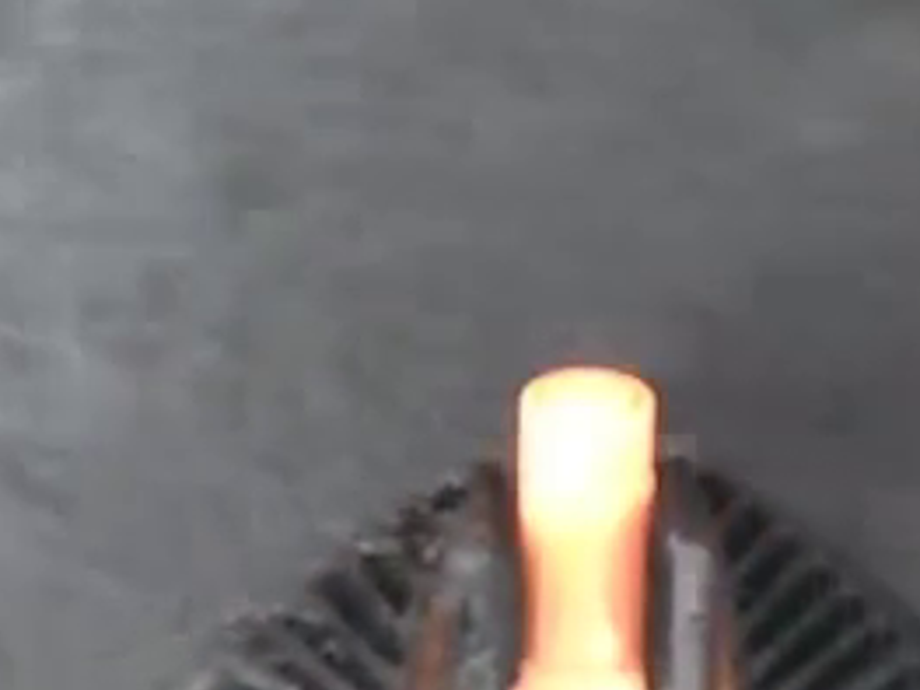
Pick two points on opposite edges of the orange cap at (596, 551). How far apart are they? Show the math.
Physical size: about 1.0 cm
Opposite edges: (519, 551), (648, 551)
Size in the image = 648 - 519 = 129 px
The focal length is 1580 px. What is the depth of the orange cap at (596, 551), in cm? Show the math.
Depth = focal length * physical size / size in the image = 1580 * 1.0 / 129 = 12.2 cm
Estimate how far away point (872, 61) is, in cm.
12.3
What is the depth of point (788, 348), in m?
0.136
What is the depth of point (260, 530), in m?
0.146
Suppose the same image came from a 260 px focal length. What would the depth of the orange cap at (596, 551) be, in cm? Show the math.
Depth = focal length * physical size / size in the image = 260 * 1.0 / 129 = 2.0 cm
